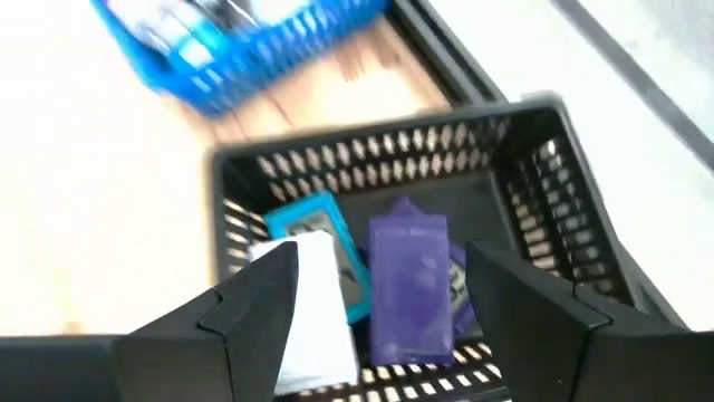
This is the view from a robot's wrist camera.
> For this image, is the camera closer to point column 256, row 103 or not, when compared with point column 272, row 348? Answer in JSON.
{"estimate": false}
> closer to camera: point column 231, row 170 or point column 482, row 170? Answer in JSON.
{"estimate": "point column 231, row 170"}
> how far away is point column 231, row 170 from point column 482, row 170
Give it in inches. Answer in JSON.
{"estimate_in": 5}
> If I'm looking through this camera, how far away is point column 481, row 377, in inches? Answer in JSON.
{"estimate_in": 6}
